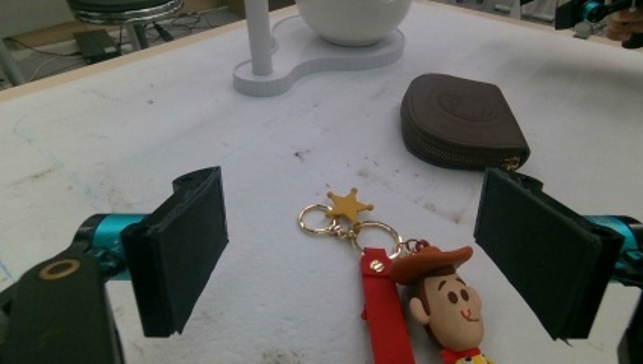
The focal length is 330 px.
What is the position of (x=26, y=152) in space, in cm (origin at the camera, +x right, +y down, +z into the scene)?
(-21.4, -2.2, 23.7)

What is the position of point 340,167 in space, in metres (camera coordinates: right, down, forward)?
(0.013, -0.011, 0.239)

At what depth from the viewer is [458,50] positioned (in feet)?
1.400

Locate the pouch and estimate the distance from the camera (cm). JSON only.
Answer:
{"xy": [461, 117], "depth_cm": 24.9}

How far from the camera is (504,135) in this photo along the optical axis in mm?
235

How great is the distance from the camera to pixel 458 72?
376mm

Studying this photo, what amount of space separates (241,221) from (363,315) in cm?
9.0

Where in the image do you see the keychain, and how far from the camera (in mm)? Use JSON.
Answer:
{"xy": [395, 280], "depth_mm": 161}

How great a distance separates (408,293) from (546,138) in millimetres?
212

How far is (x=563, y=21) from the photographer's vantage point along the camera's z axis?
316 millimetres

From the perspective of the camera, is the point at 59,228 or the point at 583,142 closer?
the point at 59,228

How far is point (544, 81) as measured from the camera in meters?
0.370

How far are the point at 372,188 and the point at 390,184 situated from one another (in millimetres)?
14

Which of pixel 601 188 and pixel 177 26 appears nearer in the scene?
pixel 601 188

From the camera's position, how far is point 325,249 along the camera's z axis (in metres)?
0.186

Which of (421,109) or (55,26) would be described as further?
(55,26)

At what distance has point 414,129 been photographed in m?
0.244

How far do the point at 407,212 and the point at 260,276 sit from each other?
9.9 cm

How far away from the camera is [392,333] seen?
5.62 inches
